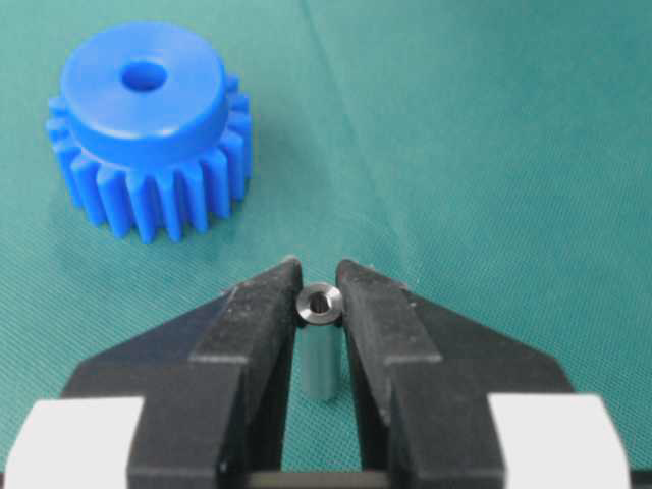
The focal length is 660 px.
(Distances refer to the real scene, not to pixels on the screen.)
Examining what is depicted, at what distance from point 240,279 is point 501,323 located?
0.087 metres

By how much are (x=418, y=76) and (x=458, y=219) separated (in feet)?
0.241

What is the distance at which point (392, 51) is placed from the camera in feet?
0.939

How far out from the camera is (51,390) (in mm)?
193

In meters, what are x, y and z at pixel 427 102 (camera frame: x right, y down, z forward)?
(0.043, -0.062, 0.271)

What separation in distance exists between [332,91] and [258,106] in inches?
1.25

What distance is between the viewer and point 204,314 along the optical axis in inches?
4.13

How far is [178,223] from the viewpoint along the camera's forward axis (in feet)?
0.719

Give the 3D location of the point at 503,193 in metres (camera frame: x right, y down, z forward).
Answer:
(0.068, -0.023, 0.249)

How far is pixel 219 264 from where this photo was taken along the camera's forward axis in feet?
0.727

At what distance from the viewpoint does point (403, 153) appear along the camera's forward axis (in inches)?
10.05

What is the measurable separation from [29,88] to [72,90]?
70mm

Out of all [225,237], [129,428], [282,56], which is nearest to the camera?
[129,428]

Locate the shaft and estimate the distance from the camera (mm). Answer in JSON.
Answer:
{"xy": [318, 307], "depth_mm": 155}

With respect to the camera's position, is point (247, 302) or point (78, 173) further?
point (78, 173)

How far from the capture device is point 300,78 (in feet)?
0.891

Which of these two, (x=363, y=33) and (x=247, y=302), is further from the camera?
(x=363, y=33)

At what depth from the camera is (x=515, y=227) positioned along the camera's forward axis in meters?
0.241
